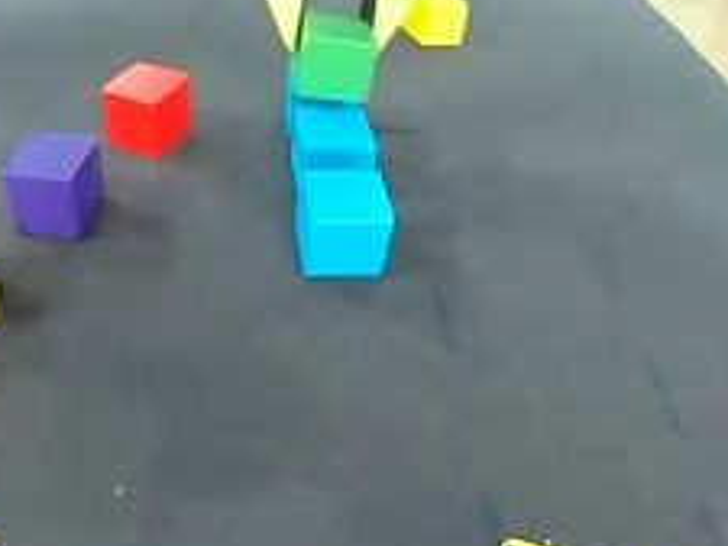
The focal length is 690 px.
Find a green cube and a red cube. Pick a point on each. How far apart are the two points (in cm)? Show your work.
Green cube: pixel (334, 59), depth ≈ 26.5 cm
Red cube: pixel (147, 101), depth ≈ 28.2 cm
Difference in the image plane ≈ 8.0 cm
Depth difference = 28.2 − 26.5 = 1.7 cm
Straight-line distance = √(difference in the image plane² + depth difference²) = √(8.0² + 1.7²) = 8.2 cm
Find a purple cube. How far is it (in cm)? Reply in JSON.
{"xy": [53, 172], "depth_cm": 24.4}
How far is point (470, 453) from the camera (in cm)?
20.9
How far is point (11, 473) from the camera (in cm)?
19.5
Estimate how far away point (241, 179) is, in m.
0.296
